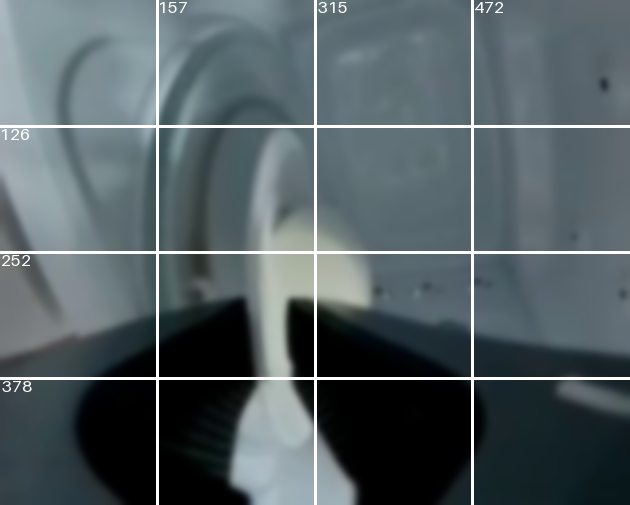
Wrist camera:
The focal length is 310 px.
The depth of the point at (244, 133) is 14.8 cm.
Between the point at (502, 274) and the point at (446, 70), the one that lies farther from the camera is the point at (502, 274).
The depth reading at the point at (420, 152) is 28.9 cm.
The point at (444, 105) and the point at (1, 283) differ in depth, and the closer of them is the point at (1, 283).
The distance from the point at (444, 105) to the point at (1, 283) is 33.1 cm.
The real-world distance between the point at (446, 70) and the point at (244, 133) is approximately 21.0 cm.
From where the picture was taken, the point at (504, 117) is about 23.9 cm away.
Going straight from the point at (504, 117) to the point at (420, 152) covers 8.4 cm.
